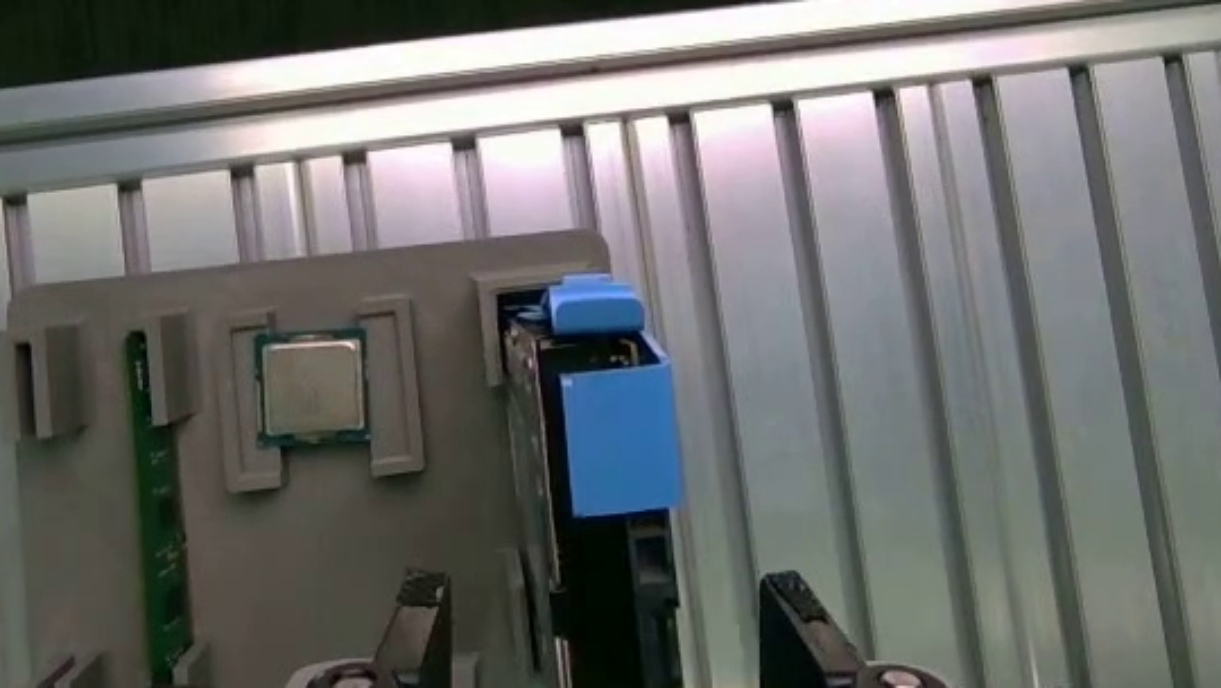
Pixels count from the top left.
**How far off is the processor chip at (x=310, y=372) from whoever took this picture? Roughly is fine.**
29 cm

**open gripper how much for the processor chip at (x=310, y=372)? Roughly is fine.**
4 cm

